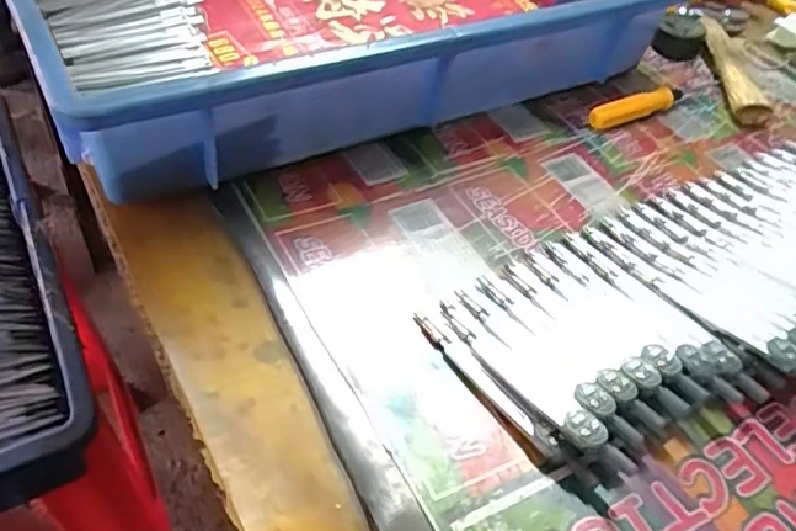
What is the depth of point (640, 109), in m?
0.474
